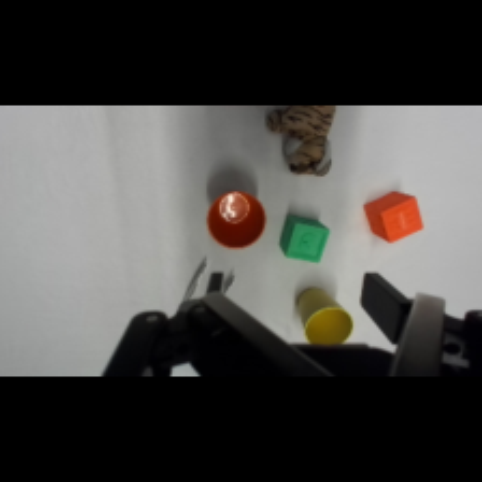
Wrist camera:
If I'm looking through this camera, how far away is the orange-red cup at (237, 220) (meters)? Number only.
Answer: 0.421
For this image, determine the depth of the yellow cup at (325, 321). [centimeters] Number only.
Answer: 47.1
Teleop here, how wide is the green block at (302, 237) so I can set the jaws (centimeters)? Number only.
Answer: 6.6
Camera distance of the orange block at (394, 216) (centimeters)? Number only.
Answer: 39.3
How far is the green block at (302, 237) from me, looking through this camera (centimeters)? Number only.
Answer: 39.6
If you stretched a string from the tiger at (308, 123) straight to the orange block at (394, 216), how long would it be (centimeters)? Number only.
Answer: 19.1
